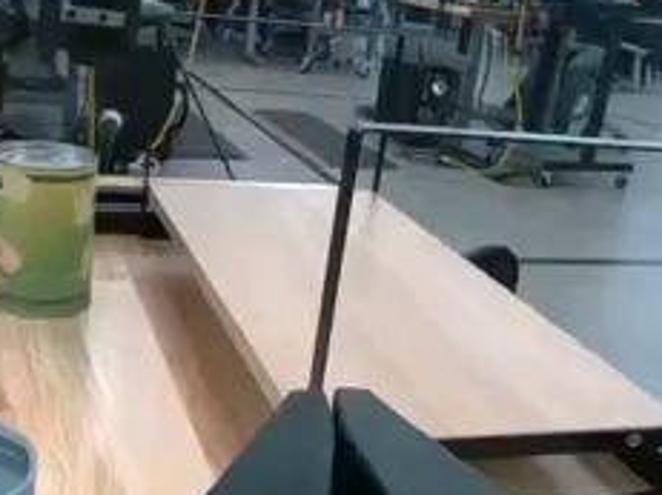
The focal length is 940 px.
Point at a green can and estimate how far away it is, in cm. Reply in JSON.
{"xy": [44, 173], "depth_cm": 56.5}
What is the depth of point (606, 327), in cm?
297.1
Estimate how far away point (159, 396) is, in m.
0.517
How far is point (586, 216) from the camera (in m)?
4.101
